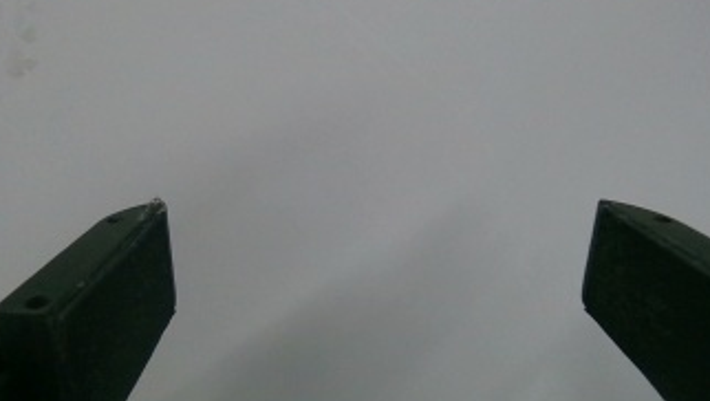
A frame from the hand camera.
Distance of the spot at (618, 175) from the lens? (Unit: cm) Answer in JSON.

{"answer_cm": 16.6}

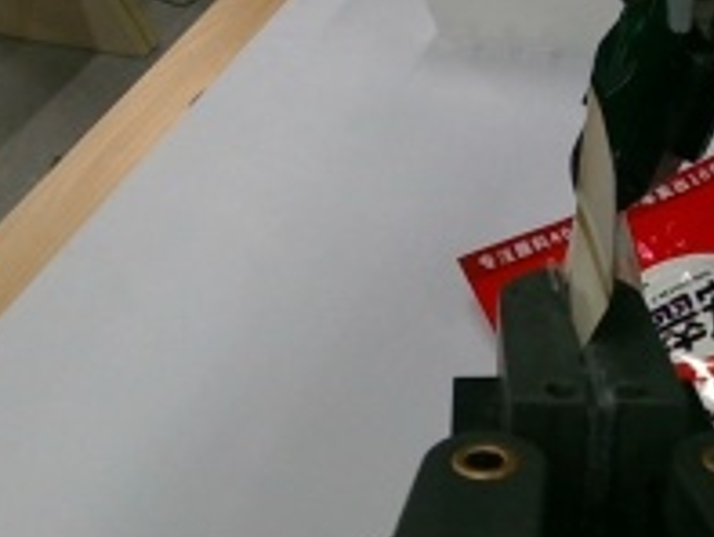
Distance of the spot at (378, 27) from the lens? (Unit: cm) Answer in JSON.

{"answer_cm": 52.5}

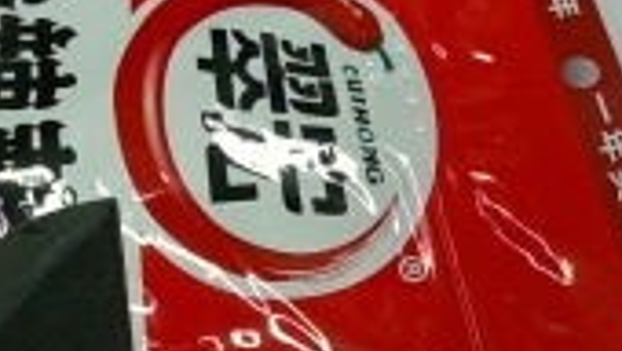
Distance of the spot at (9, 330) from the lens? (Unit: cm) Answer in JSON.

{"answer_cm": 7.0}

